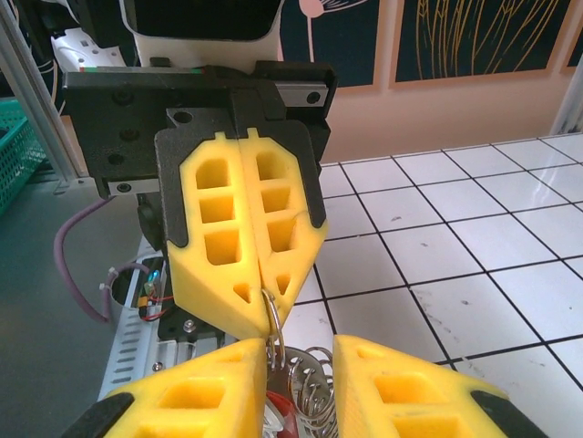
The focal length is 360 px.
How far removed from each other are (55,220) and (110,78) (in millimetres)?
544

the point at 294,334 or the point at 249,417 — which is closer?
the point at 249,417

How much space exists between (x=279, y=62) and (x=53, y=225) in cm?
54.5

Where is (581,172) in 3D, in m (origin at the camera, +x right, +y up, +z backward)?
(0.486, 0.085, -0.595)

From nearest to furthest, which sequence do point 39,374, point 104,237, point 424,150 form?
point 39,374
point 104,237
point 424,150

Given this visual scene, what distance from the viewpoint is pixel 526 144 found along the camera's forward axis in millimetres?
681

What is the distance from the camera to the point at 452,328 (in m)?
0.373

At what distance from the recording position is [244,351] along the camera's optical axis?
81mm

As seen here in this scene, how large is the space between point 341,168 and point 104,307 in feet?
1.416

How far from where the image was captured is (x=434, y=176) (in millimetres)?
610

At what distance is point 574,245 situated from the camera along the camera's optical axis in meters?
0.458

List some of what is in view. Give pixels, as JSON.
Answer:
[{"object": "hanging keyring", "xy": [274, 315]}, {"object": "key", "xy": [282, 415]}]

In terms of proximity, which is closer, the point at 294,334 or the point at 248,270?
the point at 248,270

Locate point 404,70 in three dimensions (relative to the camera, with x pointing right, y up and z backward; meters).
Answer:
(0.209, 0.279, -0.658)

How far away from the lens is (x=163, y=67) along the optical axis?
0.130m

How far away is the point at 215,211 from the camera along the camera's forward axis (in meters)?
0.113

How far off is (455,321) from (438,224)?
168mm

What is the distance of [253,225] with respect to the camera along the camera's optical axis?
4.34 inches
